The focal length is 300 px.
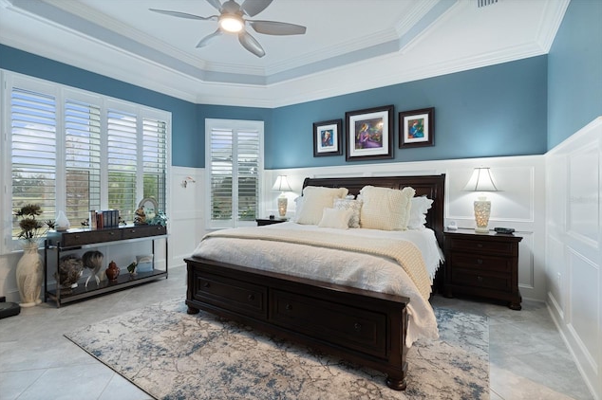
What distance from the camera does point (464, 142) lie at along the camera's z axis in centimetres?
392

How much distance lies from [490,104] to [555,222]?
1602 mm

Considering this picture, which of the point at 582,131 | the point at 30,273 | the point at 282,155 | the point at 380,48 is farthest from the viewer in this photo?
the point at 282,155

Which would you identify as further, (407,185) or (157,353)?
(407,185)

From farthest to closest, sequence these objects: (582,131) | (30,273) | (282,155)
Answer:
(282,155), (30,273), (582,131)

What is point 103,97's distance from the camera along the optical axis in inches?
160

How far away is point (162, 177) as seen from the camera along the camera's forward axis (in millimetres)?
4872

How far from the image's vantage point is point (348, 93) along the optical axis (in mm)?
4850

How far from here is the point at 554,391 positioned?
1.87 metres

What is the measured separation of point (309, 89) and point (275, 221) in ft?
7.40

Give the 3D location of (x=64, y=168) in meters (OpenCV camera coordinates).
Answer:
(-2.87, -0.39, 3.68)

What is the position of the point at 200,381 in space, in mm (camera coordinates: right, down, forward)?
(-645, 1171, 1958)

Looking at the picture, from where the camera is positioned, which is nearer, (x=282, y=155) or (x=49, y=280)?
(x=49, y=280)

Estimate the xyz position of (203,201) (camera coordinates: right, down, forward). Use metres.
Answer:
(-1.72, 0.03, 5.39)

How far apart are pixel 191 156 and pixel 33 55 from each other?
2.34 m

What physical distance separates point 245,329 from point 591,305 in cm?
252

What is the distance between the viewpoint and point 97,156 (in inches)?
159

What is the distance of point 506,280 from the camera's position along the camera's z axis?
324cm

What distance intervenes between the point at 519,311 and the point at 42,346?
4.37 meters

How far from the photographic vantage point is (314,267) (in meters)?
2.37

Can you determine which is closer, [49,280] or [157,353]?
[157,353]

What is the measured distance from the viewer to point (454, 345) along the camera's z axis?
243 centimetres

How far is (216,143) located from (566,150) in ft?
15.5
